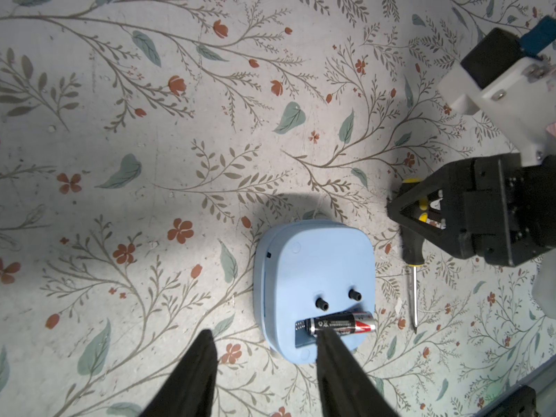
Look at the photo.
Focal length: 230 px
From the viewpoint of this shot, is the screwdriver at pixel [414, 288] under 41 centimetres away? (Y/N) Y
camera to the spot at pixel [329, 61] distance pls 21.1 centimetres
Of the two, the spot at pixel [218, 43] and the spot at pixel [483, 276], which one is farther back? The spot at pixel [483, 276]
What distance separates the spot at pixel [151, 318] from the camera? 14.7 centimetres
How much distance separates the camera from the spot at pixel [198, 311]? 16.1 centimetres
